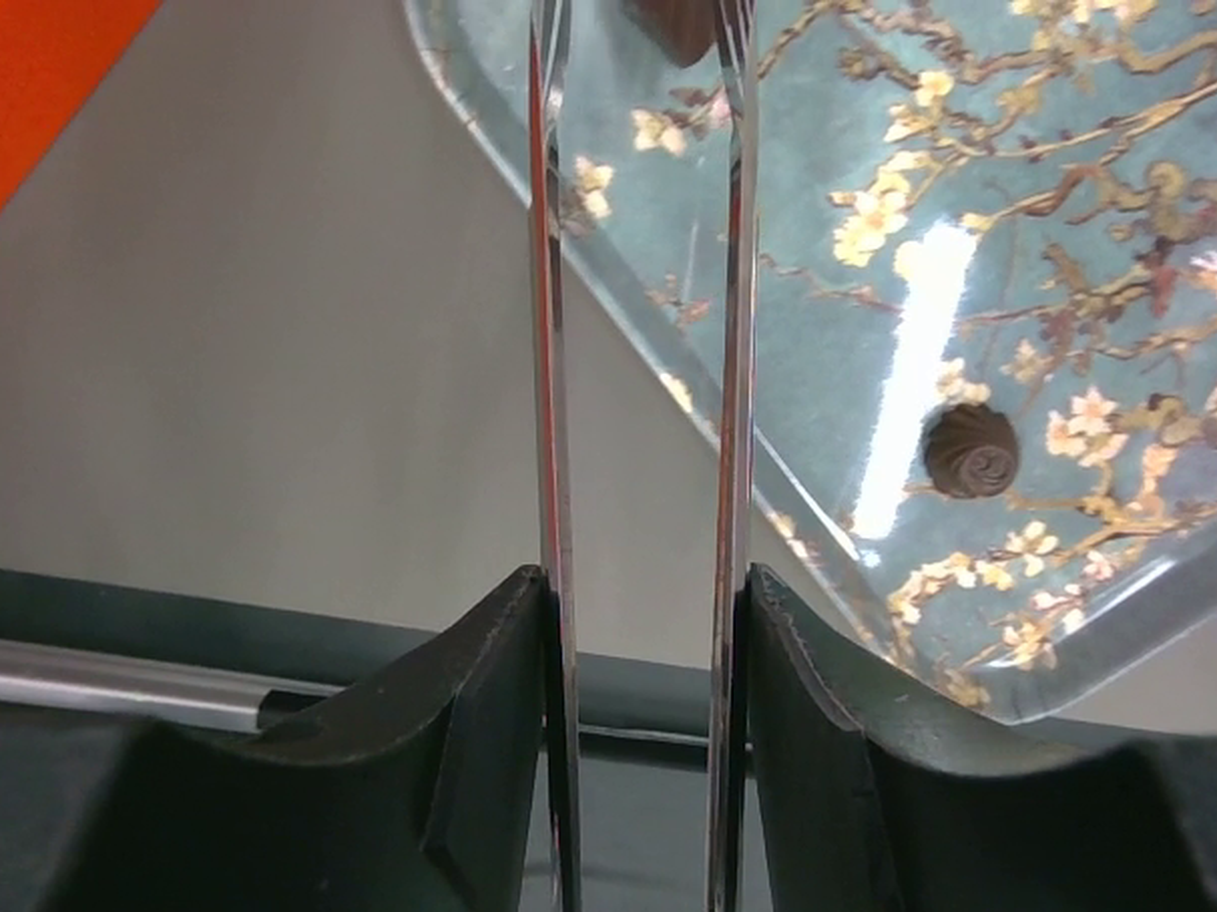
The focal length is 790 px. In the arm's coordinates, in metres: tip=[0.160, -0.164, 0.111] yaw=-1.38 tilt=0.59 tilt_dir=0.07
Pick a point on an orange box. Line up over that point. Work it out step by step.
Orange box: pixel (51, 49)
Spot straight below the gripper: (622, 453)
Gap right in the picture ≈ -0.137 m
Gap up in the picture ≈ 0.110 m
Picture right, in the arm's axes = (cos(yaw), sin(yaw)) = (cos(-1.38), sin(-1.38)) = (0.190, -0.982)
Picture up, in the arm's axes = (-sin(yaw), cos(yaw)) = (0.982, 0.190)
Move = gap right × picture right + gap up × picture up = -0.137 × (0.190, -0.982) + 0.110 × (0.982, 0.190) = (0.082, 0.155) m
Goal = tip + move = (0.160, -0.164) + (0.082, 0.155) = (0.242, -0.009) m
Distance to move = √(0.082² + 0.155²) = 0.175 m
Lined up before moving (within 0.02 m)? 0.175 ≥ 0.02, so no
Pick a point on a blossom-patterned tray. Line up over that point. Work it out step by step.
Blossom-patterned tray: pixel (1015, 195)
Spot straight below the gripper: (622, 453)
Gap right in the picture ≈ 0.112 m
Gap up in the picture ≈ 0.075 m
Picture right, in the arm's axes = (cos(yaw), sin(yaw)) = (cos(-1.38), sin(-1.38)) = (0.190, -0.982)
Picture up, in the arm's axes = (-sin(yaw), cos(yaw)) = (0.982, 0.190)
Move = gap right × picture right + gap up × picture up = 0.112 × (0.190, -0.982) + 0.075 × (0.982, 0.190) = (0.095, -0.096) m
Goal = tip + move = (0.160, -0.164) + (0.095, -0.096) = (0.255, -0.260) m
Distance to move = √(0.095² + (-0.096)²) = 0.135 m
Lined up before moving (within 0.02 m)? 0.135 ≥ 0.02, so no
